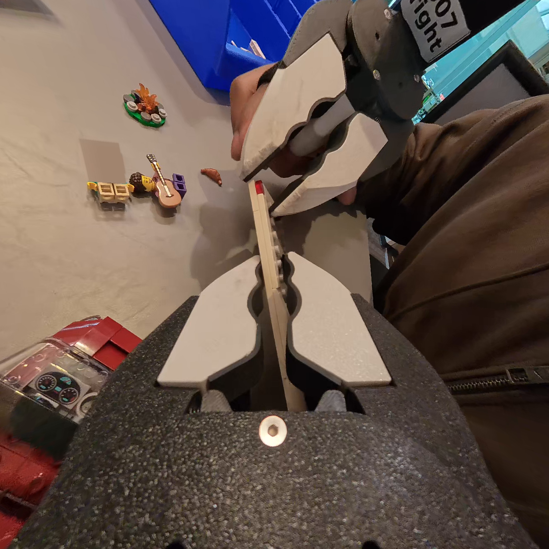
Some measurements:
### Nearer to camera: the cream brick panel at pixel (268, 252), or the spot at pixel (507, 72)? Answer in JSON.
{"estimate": "cream brick panel at pixel (268, 252)"}

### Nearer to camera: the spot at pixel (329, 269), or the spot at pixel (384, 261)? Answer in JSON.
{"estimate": "spot at pixel (329, 269)"}

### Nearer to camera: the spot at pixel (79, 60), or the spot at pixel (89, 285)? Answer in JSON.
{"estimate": "spot at pixel (89, 285)"}

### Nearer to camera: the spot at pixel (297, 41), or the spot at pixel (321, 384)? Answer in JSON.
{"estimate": "spot at pixel (321, 384)"}

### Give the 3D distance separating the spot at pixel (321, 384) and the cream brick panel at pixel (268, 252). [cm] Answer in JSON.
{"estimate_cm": 6.7}

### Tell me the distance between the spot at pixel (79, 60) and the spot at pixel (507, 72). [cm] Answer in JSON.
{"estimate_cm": 76.2}

